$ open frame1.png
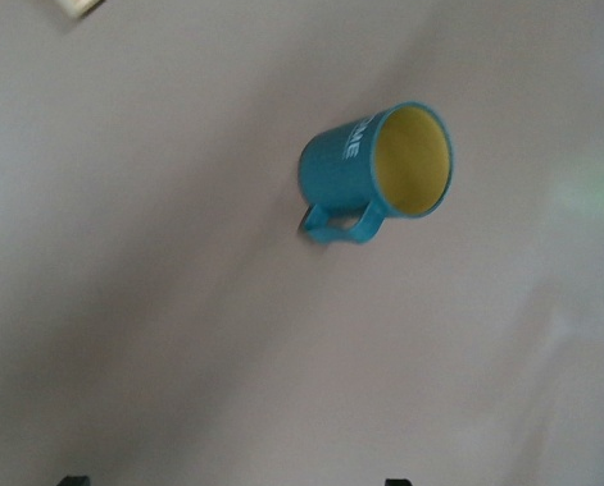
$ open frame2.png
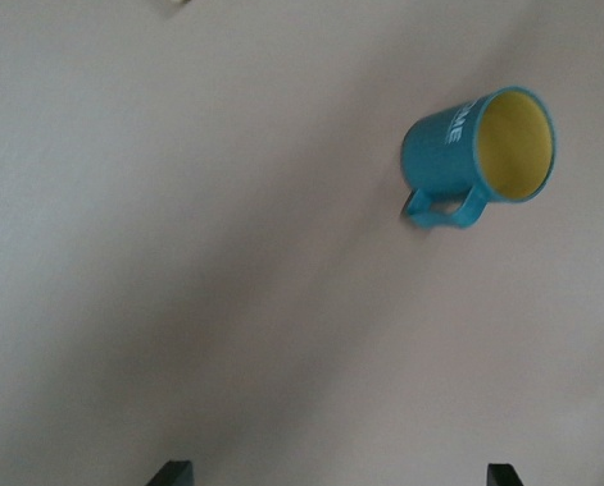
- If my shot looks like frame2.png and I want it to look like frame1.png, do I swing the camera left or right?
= right
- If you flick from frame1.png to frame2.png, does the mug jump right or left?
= right
